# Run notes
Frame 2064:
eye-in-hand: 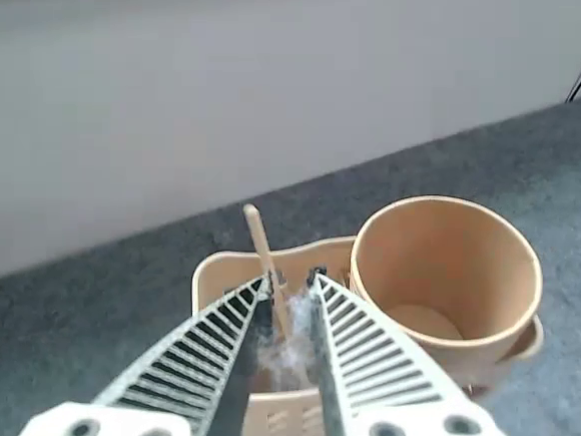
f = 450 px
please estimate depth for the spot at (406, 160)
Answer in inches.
20.5 in
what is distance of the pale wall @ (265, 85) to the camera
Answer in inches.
15.5 in
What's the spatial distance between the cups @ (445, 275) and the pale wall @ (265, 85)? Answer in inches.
9.4 in
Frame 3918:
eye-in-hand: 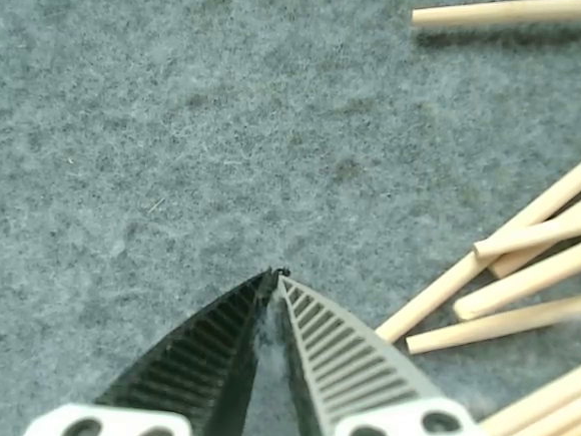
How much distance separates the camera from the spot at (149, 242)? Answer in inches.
5.4 in
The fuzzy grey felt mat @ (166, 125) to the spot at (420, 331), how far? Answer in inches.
3.8 in
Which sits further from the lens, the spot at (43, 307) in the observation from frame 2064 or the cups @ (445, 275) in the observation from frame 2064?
the spot at (43, 307) in the observation from frame 2064
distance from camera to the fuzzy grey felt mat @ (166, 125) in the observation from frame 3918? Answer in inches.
5.5 in
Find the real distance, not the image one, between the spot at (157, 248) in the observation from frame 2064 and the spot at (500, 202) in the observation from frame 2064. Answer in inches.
13.7 in
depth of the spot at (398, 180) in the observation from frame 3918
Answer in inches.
5.1 in
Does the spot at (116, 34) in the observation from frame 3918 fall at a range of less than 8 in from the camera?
yes
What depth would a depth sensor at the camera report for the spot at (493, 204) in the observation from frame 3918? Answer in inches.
5.0 in
